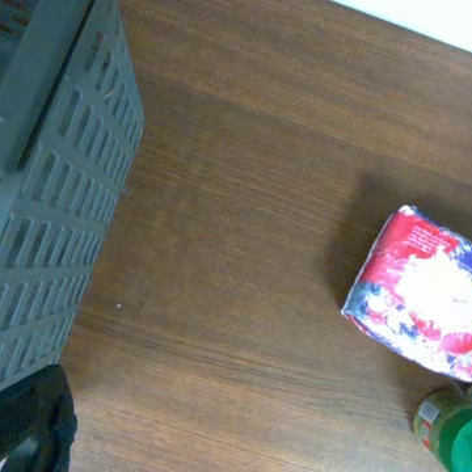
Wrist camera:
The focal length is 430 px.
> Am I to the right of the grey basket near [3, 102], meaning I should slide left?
Yes
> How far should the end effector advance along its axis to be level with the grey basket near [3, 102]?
Roughly 11.4 cm
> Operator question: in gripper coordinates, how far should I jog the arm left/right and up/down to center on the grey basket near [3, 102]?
11.8 cm left, then 4.5 cm up
